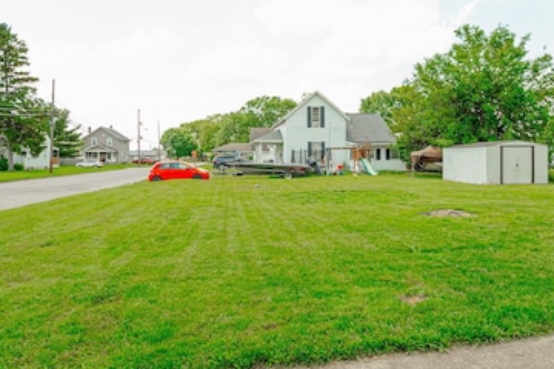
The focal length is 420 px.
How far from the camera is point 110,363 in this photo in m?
3.00

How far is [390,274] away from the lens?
479 centimetres

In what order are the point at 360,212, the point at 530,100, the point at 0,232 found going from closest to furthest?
1. the point at 0,232
2. the point at 360,212
3. the point at 530,100

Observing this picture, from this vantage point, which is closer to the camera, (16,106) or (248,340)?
(248,340)

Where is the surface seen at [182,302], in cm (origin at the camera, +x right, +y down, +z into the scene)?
(-88, 112, 413)

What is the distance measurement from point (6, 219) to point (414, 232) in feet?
28.2

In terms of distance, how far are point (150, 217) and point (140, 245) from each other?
2982 mm

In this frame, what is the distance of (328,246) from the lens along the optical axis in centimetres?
625

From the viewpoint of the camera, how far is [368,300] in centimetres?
400

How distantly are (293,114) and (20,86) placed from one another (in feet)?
88.5

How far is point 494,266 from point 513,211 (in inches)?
186

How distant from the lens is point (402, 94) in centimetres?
2920

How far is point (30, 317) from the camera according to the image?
3886mm

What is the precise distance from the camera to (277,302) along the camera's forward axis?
406 centimetres

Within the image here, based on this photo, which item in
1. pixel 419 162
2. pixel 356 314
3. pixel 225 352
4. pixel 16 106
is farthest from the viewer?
pixel 16 106

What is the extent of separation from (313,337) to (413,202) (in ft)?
28.7

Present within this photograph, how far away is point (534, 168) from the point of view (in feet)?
64.3

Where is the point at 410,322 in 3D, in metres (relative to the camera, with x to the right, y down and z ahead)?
(1.11, 1.13, 3.48)

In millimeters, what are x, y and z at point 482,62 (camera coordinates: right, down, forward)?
(12259, -7267, 24294)

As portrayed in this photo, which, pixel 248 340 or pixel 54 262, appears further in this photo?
pixel 54 262

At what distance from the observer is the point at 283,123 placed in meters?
34.7

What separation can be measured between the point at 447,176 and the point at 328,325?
73.4 feet

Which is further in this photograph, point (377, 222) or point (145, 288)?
point (377, 222)
